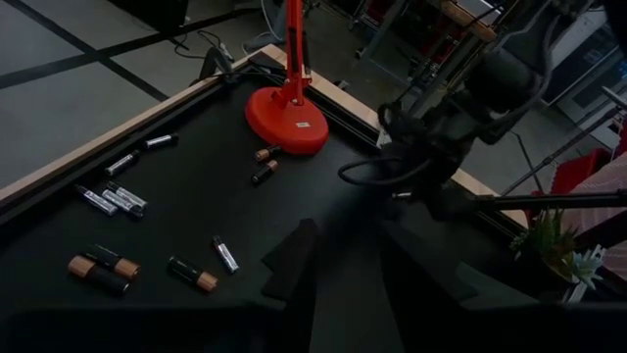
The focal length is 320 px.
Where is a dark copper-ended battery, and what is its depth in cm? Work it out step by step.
Location: (83, 268)
Edge pixels: (70, 261), (127, 289)
Apparent size = sqrt((127 - 70)^2 + (289 - 261)^2) = 64 px
Actual size ≈ 5.1 cm
Depth = focal length * actual size / apparent size = 320 * 5.1 / 64 = 25.5 cm
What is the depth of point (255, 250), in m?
0.365
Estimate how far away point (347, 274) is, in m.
0.405
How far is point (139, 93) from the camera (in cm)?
159.4
